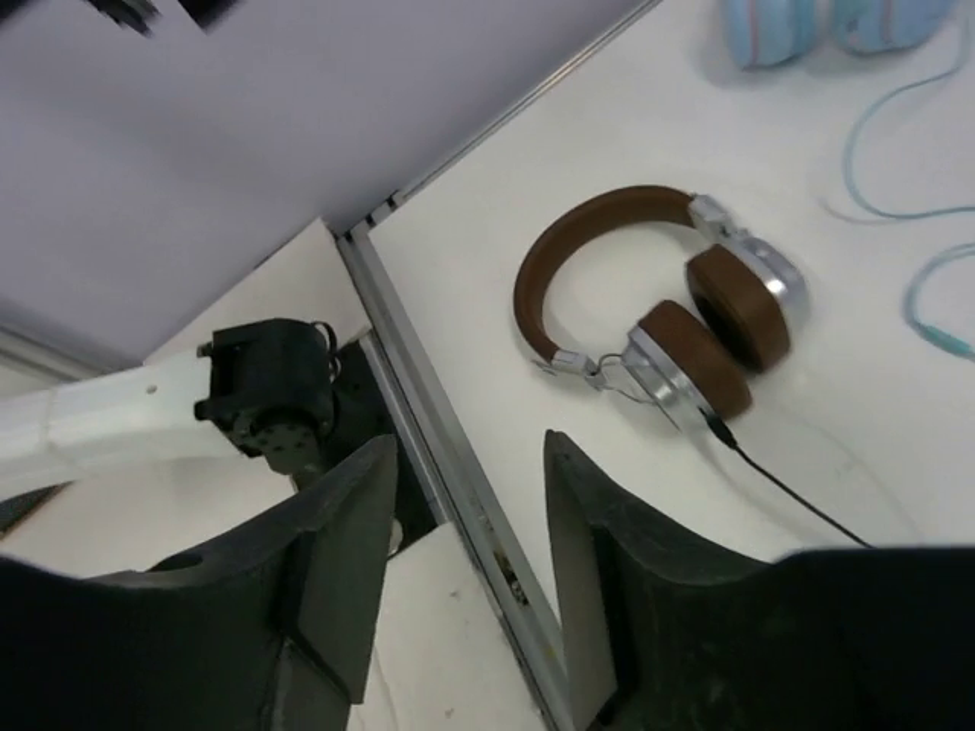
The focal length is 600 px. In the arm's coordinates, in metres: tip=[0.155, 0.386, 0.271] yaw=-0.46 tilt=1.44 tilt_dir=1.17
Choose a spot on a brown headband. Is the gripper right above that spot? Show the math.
Brown headband: at (642, 204)
Going straight down, the gripper lands at: (675, 610)
Error right in the image ≈ 0.030 m (as if seen from straight overhead; perspective puts the point's pixel left of the landing spot)
Error up in the image ≈ 0.270 m
Image right, in the arm's axes = (cos(yaw), sin(yaw)) = (cos(-0.46), sin(-0.46)) = (0.896, -0.444)
Image up, in the arm's axes = (-sin(yaw), cos(yaw)) = (0.444, 0.896)
Move = error right × image right + error up × image up = 0.030 × (0.896, -0.444) + 0.270 × (0.444, 0.896) = (0.147, 0.229) m
New position = tip + move = (0.155, 0.386) + (0.147, 0.229) = (0.302, 0.615) m
Length of the move = √(0.147² + 0.229²) = 0.272 m
Lined up (within 0.02 m)? 0.272 ≥ 0.02, so no
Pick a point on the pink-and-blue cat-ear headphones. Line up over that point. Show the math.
Pink-and-blue cat-ear headphones: at (767, 31)
Going straight down, the gripper lands at: (675, 610)
Error right in the image ≈ 0.143 m
Error up in the image ≈ 0.361 m
Image right, in the arm's axes = (cos(yaw), sin(yaw)) = (cos(-0.46), sin(-0.46)) = (0.896, -0.444)
Image up, in the arm's axes = (-sin(yaw), cos(yaw)) = (0.444, 0.896)
Move = error right × image right + error up × image up = 0.143 × (0.896, -0.444) + 0.361 × (0.444, 0.896) = (0.288, 0.260) m
New position = tip + move = (0.155, 0.386) + (0.288, 0.260) = (0.443, 0.646) m
Length of the move = √(0.288² + 0.260²) = 0.388 m
Lined up to begin with (within 0.02 m)? 0.388 ≥ 0.02, so no
